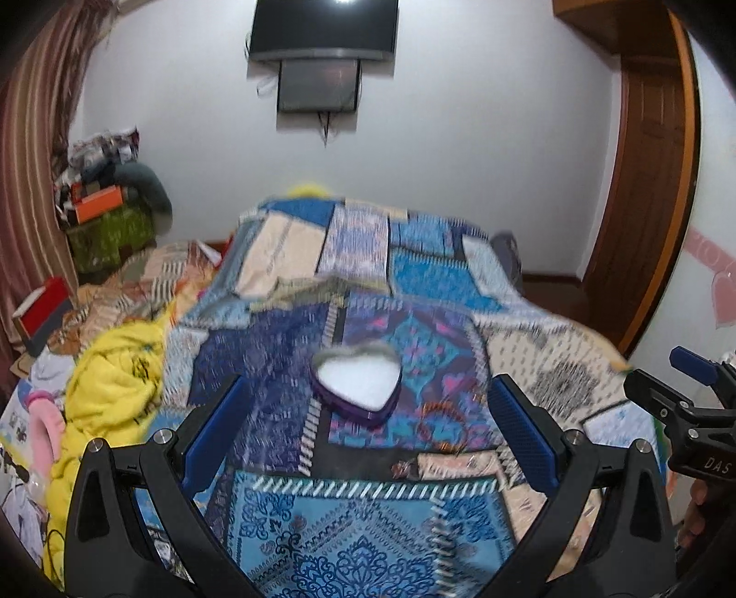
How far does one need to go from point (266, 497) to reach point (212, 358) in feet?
0.687

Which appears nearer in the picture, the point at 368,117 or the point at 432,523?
the point at 432,523

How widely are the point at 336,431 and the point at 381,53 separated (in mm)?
1508

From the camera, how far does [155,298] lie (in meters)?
0.709

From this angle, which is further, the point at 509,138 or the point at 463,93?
the point at 509,138

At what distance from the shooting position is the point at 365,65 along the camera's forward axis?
107.7 cm

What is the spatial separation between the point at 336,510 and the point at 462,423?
16.6 cm

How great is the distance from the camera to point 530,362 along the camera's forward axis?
1.179ft

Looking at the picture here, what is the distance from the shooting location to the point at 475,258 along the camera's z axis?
77.8 centimetres

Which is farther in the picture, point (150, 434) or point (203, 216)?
point (203, 216)

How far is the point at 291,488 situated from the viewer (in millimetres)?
197

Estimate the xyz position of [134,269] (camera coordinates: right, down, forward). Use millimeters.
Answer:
(-898, -104, 804)

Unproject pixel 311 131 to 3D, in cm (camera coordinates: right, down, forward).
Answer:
(-29.3, -84.3, 125.3)

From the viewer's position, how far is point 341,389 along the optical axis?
0.272 meters

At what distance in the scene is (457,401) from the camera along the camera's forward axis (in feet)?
1.004

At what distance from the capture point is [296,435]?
0.798 ft

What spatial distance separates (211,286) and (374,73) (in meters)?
1.295

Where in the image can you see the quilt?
(331, 543)
